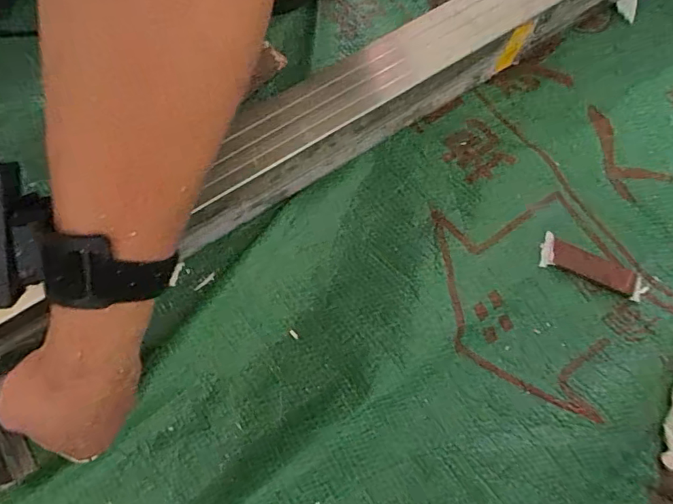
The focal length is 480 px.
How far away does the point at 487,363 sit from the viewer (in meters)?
0.382

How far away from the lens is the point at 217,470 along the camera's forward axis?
0.353 m

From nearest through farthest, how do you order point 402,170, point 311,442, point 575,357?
point 311,442, point 575,357, point 402,170

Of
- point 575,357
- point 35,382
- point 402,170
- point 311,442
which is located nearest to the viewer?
point 35,382

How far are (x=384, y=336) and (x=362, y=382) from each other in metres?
0.039

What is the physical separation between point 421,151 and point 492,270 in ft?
0.419

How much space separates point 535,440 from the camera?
0.358 metres

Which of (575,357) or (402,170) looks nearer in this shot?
(575,357)

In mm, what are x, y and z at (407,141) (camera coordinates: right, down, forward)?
(66, -103, 449)

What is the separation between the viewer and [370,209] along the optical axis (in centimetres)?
42.4

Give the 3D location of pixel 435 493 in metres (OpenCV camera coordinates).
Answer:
(0.071, 0.175, 0.349)

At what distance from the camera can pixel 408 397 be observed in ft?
1.182

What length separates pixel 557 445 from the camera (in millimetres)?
356

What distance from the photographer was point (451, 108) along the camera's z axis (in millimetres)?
469

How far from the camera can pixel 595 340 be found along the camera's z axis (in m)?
0.391

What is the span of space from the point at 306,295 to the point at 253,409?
0.319 feet

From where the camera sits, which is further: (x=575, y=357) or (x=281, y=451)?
(x=575, y=357)

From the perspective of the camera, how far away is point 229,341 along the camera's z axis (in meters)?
0.383

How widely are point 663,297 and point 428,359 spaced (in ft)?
0.674

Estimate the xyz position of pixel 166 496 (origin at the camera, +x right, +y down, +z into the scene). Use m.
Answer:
(-0.122, 0.176, 0.348)

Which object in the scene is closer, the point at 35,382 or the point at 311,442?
the point at 35,382

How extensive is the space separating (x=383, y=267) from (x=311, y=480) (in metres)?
0.168

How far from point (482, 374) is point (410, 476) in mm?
94
